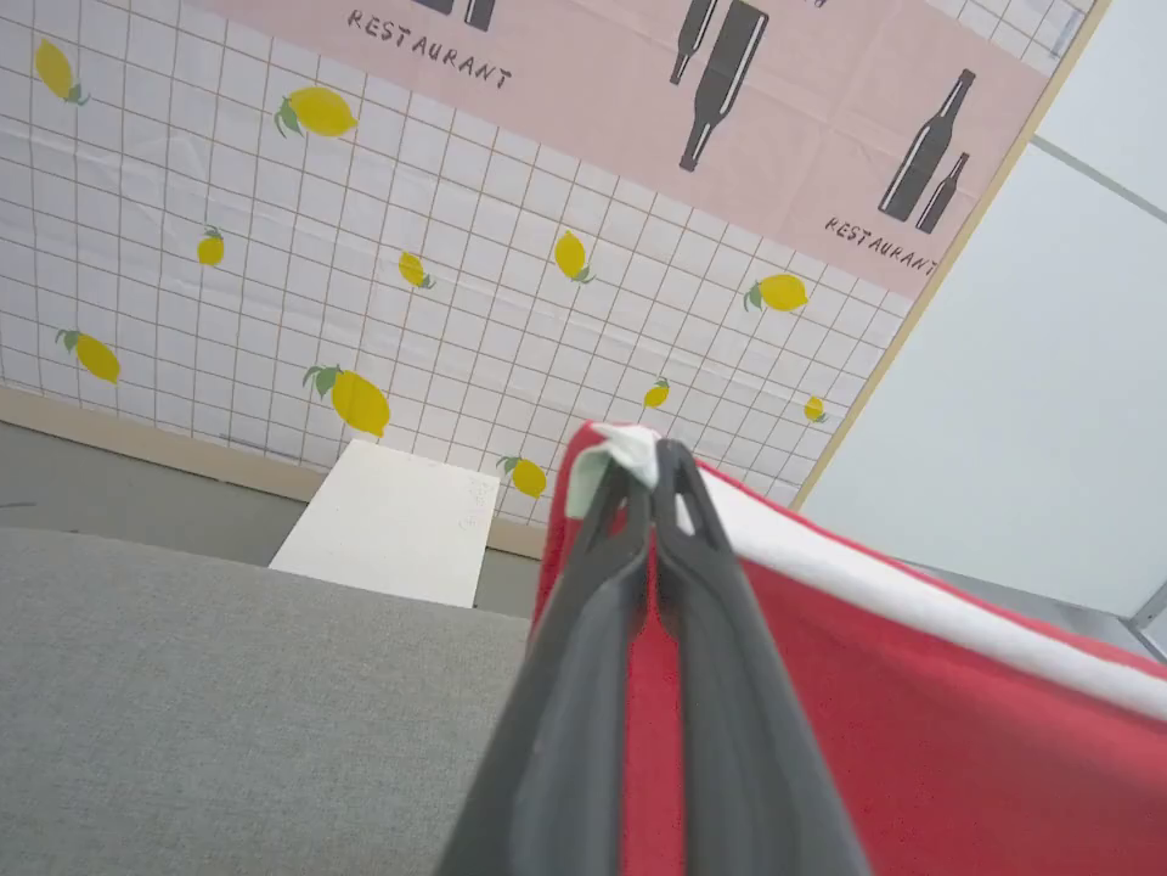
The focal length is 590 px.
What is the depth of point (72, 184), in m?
0.648
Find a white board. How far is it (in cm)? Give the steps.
Pixel: (392, 527)
Opposite edges: (310, 503), (485, 541)
Size in the image = √((485 - 310)² + (541 - 503)²) = 179 px
Physical size ≈ 21.5 cm
Distance from the camera = focal length × physical size / size in the image = 590 × 21.5 / 179 = 70.9 cm
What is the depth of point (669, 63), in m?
0.647
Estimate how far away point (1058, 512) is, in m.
1.269
